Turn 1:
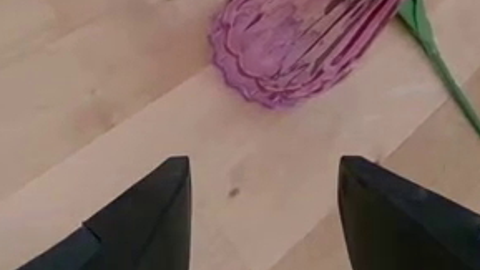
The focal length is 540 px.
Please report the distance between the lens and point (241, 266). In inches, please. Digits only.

9.9

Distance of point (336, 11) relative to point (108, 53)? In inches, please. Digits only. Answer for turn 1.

4.2

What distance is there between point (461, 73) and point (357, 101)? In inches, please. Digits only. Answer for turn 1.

3.4

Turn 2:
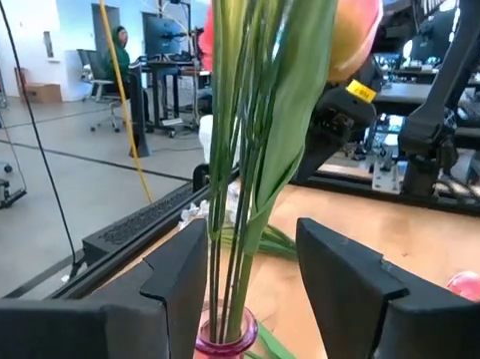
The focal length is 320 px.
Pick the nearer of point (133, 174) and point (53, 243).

point (53, 243)

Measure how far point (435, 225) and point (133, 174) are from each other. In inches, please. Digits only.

120.5

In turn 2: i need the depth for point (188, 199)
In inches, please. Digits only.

23.2

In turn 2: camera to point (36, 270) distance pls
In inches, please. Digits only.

70.5

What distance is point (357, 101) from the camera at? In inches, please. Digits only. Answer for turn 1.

12.0

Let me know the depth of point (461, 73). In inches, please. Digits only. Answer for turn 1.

13.6

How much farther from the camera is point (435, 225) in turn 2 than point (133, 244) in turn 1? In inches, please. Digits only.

19.9

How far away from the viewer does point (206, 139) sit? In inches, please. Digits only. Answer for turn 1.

10.3

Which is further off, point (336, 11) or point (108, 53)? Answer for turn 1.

point (108, 53)

